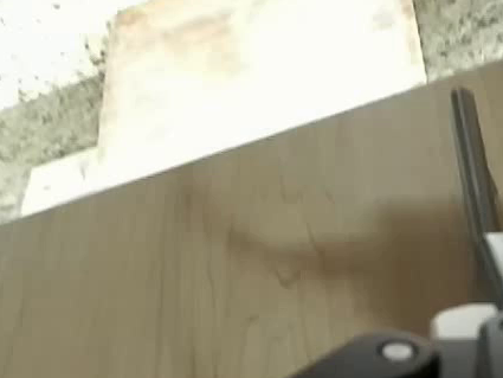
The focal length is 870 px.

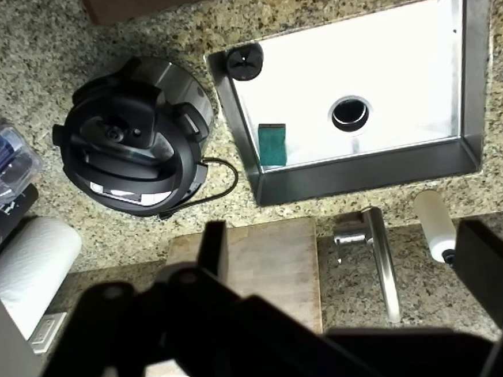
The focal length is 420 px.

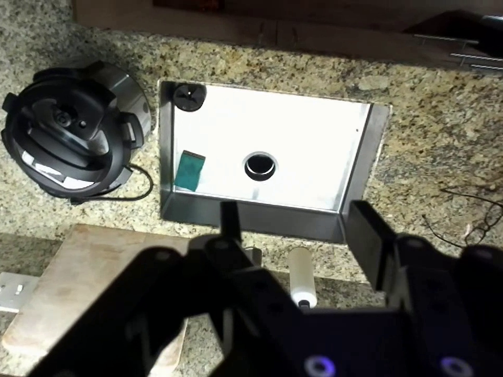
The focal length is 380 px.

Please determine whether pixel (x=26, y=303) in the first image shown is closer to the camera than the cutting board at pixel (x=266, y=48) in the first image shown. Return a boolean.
True

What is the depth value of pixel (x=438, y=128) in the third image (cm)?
87.7

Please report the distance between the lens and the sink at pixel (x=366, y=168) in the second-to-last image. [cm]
105.7

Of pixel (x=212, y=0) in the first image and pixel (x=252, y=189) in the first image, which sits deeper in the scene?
pixel (x=212, y=0) in the first image

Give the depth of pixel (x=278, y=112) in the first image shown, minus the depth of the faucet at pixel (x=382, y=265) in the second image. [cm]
21.1

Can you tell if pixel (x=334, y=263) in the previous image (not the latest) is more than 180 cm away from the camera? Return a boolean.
False

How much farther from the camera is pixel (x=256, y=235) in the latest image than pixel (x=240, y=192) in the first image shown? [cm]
63.7

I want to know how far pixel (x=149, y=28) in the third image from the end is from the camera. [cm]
110.1

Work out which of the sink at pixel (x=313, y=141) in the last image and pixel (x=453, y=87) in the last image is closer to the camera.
pixel (x=453, y=87) in the last image

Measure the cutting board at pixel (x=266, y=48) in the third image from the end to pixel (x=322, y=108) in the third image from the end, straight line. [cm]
13.4

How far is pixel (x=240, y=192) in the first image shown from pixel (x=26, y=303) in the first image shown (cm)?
12.7

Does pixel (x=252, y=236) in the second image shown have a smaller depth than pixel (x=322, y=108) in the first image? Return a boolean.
False

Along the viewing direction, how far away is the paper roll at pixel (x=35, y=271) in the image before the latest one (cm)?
97.3

